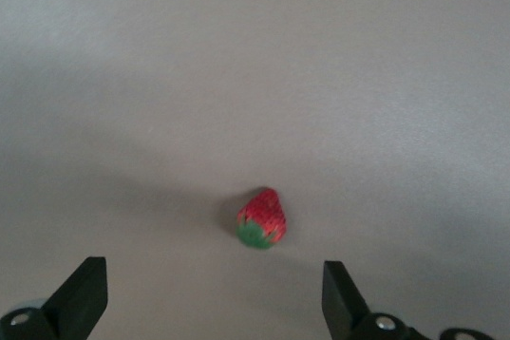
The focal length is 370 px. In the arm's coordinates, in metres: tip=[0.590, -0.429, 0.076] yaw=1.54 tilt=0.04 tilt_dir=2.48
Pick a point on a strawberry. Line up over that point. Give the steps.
Strawberry: pixel (260, 218)
Going straight down, the gripper lands at: (220, 229)
Offset right in the image ≈ 0.025 m
Offset up in the image ≈ 0.014 m
Image right, in the arm's axes = (cos(yaw), sin(yaw)) = (cos(1.54), sin(1.54)) = (0.031, 1.000)
Image up, in the arm's axes = (-sin(yaw), cos(yaw)) = (-1.000, 0.031)
Move = offset right × image right + offset up × image up = 0.025 × (0.031, 1.000) + 0.014 × (-1.000, 0.031) = (-0.013, 0.025) m
New position = tip + move = (0.590, -0.429) + (-0.013, 0.025) = (0.577, -0.404) m
Distance to move = √((-0.013)² + 0.025²) = 0.028 m
Lined up already (within 0.02 m)? 0.028 ≥ 0.02, so no
